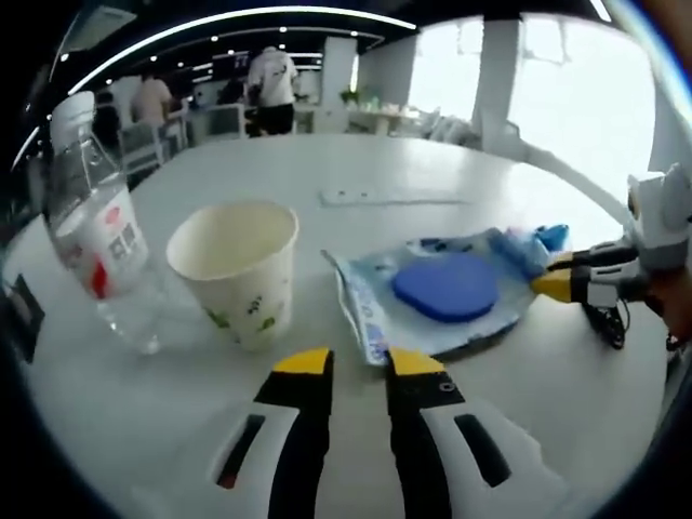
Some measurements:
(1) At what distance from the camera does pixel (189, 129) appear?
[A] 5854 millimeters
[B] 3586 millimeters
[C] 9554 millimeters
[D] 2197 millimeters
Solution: D
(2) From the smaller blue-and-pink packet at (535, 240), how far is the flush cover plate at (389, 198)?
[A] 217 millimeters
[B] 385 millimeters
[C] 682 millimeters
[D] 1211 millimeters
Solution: A
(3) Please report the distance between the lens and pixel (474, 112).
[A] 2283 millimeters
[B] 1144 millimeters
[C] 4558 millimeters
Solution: A
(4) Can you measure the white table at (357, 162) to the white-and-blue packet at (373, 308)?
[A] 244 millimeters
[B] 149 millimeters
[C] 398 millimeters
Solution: C
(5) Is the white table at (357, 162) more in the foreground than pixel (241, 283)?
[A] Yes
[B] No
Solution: B
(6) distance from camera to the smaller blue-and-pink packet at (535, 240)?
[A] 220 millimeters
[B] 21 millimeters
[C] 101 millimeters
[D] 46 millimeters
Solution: A
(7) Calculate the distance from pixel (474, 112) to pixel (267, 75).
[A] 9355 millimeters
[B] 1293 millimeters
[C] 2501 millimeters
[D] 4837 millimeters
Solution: C
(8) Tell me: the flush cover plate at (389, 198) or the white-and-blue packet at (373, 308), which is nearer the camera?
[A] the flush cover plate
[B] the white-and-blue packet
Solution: B
